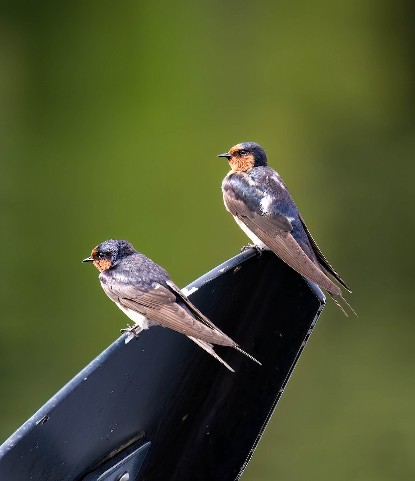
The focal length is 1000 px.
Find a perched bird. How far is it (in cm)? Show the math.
Position in the image: (153, 296)
Endpoints: (92, 250), (260, 363)
Span in the image = √((260 - 92)² + (363 - 250)²) = 202 px
True span ≈ 13.0 cm
Depth = focal length × true span / span in the image = 1000 × 13.0 / 202 = 64.4 cm
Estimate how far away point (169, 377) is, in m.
0.472
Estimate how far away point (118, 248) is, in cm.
69.0
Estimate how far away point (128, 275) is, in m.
0.665
